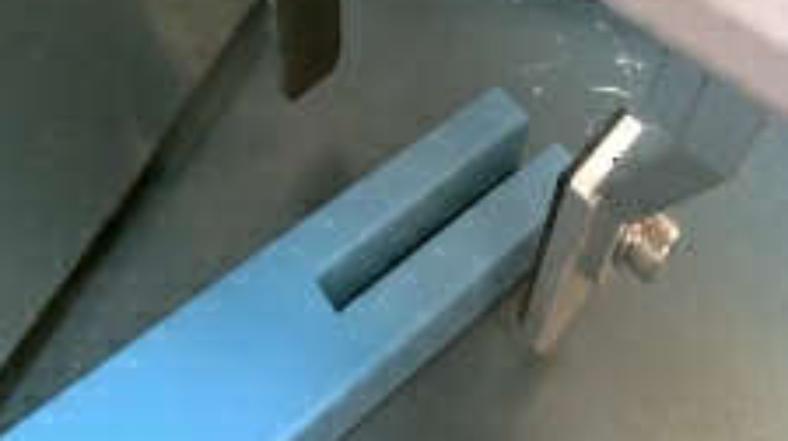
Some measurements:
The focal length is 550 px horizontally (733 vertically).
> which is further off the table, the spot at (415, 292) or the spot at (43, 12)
the spot at (43, 12)
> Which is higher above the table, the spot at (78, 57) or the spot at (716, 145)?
the spot at (716, 145)
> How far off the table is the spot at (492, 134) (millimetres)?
15 mm
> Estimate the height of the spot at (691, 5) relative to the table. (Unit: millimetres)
87 mm
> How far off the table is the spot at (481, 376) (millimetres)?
0 mm
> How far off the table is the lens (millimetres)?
121 mm
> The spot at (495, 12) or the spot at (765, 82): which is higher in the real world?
the spot at (765, 82)
